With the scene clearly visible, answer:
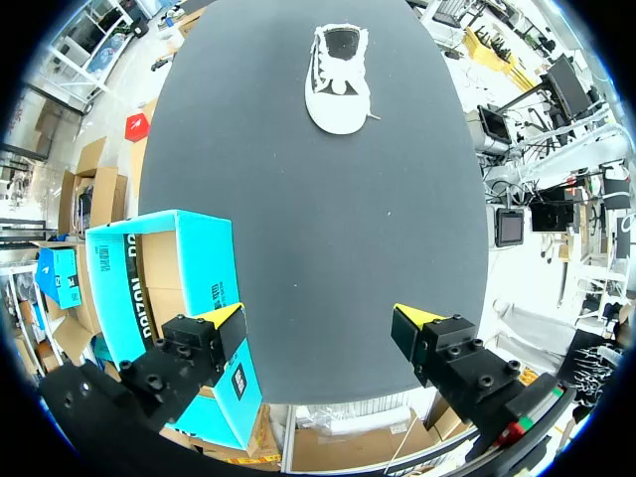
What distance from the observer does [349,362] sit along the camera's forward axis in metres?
0.316

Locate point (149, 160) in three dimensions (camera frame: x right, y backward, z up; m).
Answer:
(-0.349, -0.305, 0.148)

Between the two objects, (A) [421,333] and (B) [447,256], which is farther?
(B) [447,256]

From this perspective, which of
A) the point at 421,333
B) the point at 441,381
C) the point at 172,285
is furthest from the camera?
the point at 172,285

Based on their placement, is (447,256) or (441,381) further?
(447,256)

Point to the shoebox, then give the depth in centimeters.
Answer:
(169, 298), 29.9 centimeters

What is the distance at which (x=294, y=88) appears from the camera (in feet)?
1.019

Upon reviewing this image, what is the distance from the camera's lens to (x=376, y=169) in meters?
0.315

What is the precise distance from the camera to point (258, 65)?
309 millimetres

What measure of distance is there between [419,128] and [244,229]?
35.0cm

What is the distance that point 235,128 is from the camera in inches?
12.16

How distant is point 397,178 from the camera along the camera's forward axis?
316 mm

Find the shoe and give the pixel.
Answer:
[338,75]

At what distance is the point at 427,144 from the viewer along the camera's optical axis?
318mm

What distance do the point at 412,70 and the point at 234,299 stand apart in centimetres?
55.8

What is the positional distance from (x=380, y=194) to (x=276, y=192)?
0.523ft

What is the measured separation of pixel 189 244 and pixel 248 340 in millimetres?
215

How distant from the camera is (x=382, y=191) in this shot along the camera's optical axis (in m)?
0.316

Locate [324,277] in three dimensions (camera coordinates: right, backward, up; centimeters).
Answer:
(0.7, -31.4, -6.8)
